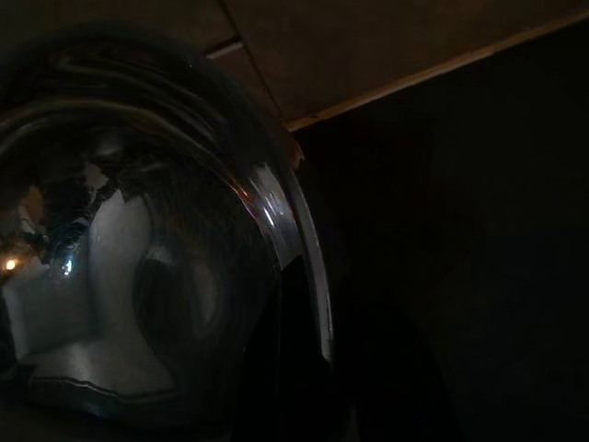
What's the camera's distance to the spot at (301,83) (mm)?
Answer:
Somewhere near 499 millimeters.
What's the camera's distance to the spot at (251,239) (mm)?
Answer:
Somewhere near 127 millimeters.
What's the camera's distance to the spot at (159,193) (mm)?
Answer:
Somewhere near 144 millimeters.
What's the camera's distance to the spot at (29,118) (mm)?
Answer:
Somewhere near 133 millimeters.
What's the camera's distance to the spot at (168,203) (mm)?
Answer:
Somewhere near 143 millimeters.
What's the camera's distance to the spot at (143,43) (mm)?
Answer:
Somewhere near 95 millimeters.
